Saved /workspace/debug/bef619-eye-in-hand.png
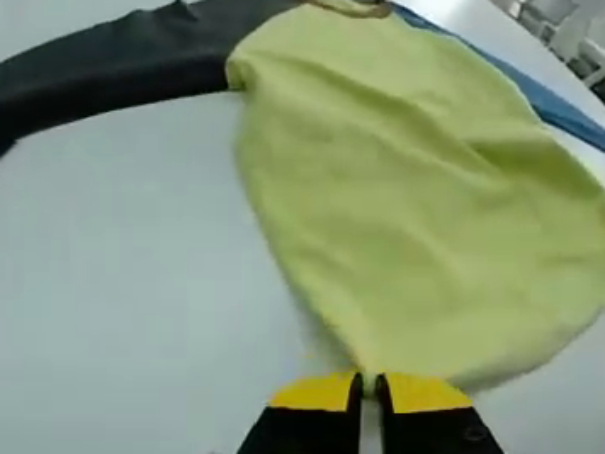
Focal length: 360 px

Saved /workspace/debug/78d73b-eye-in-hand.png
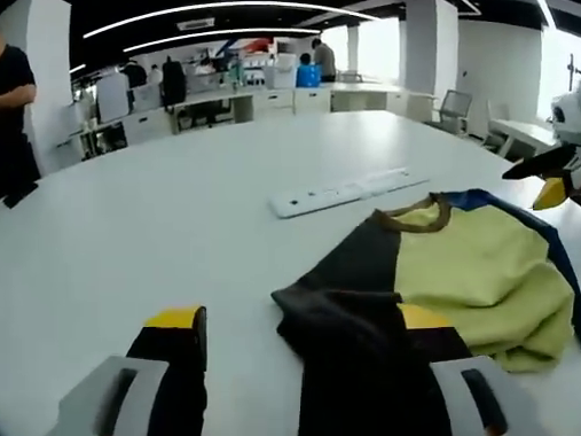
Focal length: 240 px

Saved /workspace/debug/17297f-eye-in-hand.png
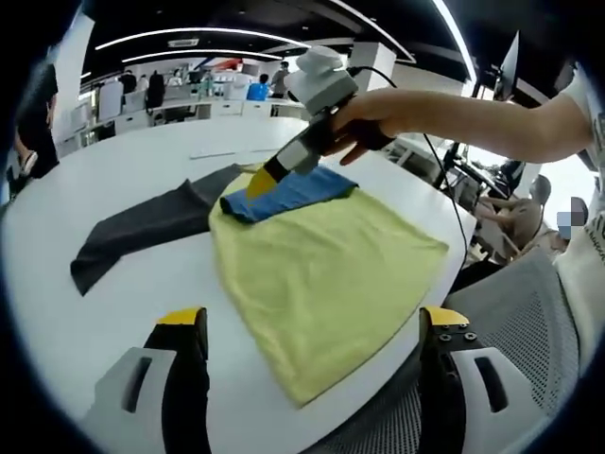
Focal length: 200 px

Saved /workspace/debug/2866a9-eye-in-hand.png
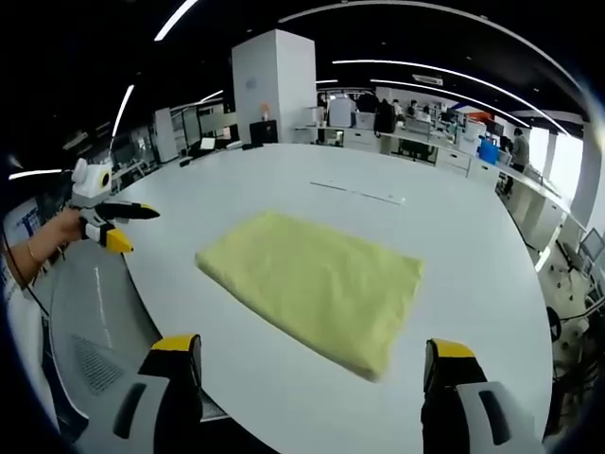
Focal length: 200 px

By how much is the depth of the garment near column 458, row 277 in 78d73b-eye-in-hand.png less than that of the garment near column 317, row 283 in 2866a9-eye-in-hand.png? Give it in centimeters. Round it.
10

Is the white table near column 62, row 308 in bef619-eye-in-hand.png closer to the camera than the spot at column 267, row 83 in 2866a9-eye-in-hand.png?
yes

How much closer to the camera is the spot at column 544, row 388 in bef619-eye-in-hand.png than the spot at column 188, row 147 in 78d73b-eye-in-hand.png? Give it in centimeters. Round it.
49

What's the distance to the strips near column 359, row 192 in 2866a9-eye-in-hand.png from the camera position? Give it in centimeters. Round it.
56

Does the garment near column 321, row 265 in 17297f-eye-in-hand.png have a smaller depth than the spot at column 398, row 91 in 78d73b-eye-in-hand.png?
yes

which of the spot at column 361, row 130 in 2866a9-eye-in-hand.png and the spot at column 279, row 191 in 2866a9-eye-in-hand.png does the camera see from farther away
spot at column 361, row 130 in 2866a9-eye-in-hand.png

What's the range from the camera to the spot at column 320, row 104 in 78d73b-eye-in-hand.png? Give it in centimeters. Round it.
221

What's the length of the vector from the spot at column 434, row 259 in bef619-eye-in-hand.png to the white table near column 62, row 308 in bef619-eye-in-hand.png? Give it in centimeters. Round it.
18

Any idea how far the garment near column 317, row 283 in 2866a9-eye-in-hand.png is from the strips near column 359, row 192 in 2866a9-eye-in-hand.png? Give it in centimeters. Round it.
36

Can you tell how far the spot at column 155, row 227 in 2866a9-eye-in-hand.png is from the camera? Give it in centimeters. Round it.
48

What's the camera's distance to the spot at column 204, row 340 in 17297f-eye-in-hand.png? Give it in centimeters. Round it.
8

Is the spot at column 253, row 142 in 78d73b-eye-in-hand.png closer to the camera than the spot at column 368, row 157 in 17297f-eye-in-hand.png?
yes

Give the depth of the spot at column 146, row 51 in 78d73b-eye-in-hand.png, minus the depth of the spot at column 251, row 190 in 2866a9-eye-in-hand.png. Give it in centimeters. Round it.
353

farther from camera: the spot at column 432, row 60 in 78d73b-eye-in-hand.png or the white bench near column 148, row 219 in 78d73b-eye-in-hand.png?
spot at column 432, row 60 in 78d73b-eye-in-hand.png

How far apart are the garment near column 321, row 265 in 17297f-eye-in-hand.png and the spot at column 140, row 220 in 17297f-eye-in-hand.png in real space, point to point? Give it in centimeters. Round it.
28

